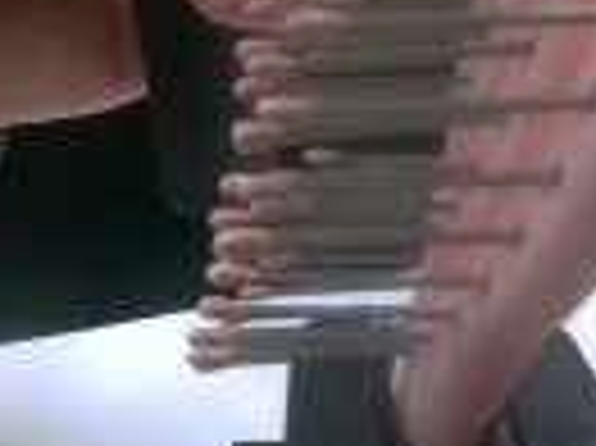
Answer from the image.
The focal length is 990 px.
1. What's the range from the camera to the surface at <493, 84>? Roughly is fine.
I'd say 3 in.
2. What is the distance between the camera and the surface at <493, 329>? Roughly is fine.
The depth is 3 in.
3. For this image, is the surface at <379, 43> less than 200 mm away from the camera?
yes
